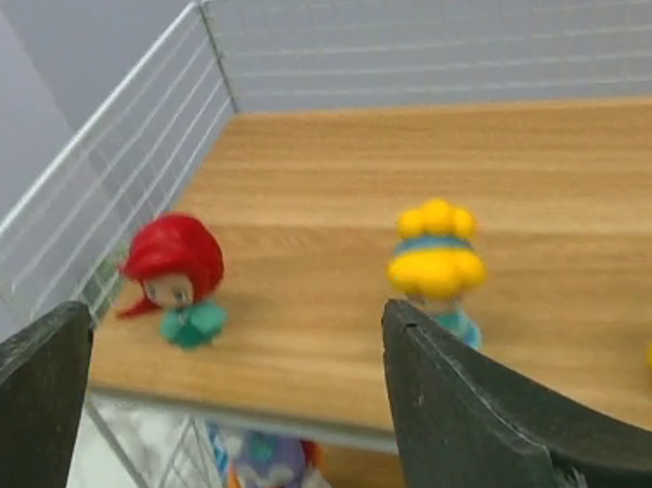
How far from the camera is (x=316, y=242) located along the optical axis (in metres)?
0.29

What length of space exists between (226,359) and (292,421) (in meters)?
0.04

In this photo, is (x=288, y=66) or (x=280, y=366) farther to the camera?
(x=288, y=66)

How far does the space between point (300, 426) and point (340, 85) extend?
7.69 inches

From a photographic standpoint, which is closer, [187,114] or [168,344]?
[168,344]

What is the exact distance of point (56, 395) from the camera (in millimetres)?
119

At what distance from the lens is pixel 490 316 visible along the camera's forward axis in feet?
0.81

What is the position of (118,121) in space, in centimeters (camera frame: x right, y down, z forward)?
(-9.3, -5.4, 29.3)

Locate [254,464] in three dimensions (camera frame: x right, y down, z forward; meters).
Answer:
(-0.035, 0.108, 0.330)

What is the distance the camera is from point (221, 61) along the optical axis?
375mm

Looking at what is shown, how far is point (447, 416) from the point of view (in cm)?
10.0

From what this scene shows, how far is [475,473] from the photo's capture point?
0.09 m

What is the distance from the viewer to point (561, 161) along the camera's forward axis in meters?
0.30

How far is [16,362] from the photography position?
0.335 feet

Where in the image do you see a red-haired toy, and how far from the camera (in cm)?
[175, 276], 23.8 cm

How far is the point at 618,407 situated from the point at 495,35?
0.603ft

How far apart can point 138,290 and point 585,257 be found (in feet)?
0.59

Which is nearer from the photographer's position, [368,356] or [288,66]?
[368,356]
